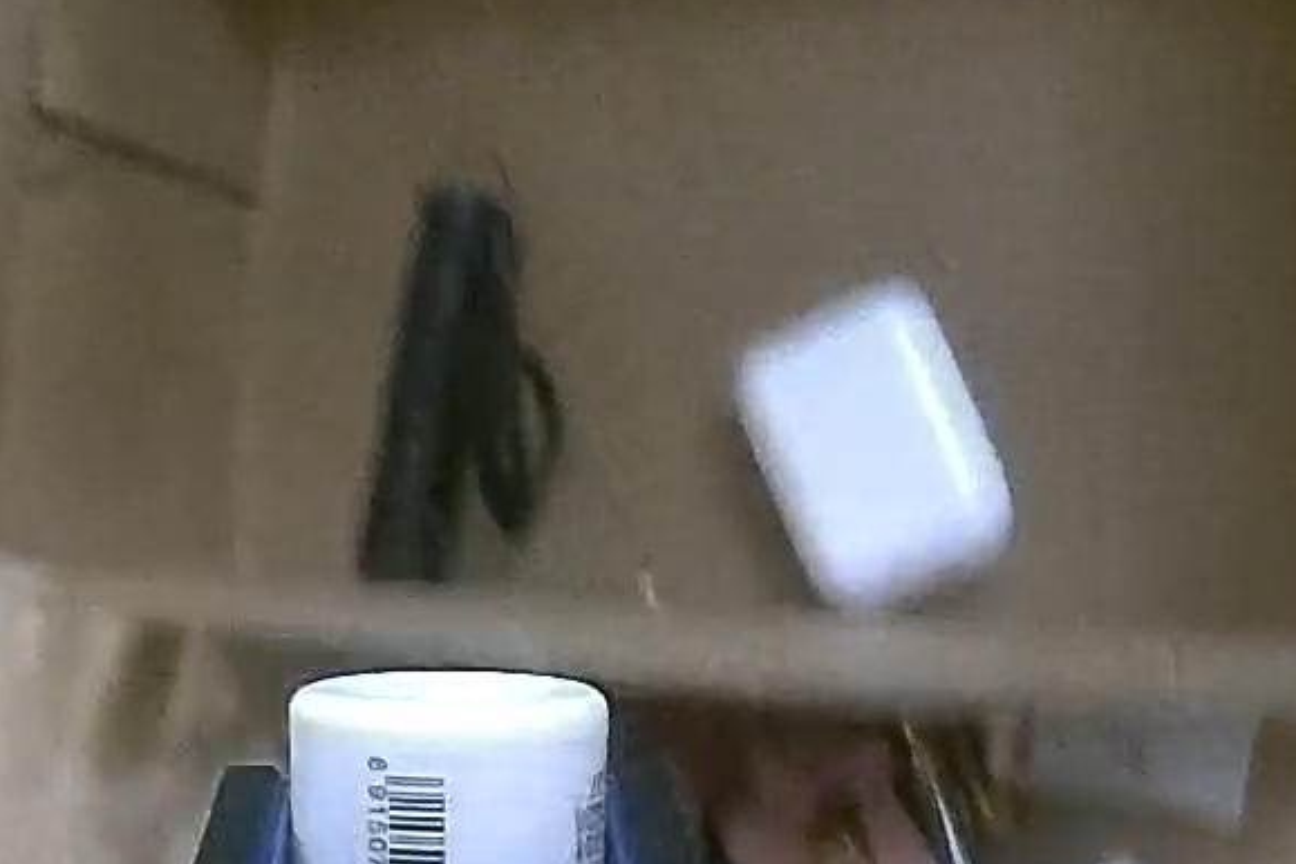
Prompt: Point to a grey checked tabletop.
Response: I can't find the grey checked tabletop in this picture.

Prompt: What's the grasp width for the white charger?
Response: Around 4.2 cm across.

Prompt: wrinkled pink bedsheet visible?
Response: No

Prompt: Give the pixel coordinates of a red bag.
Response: I don't see the red bag anywhere in the frame.

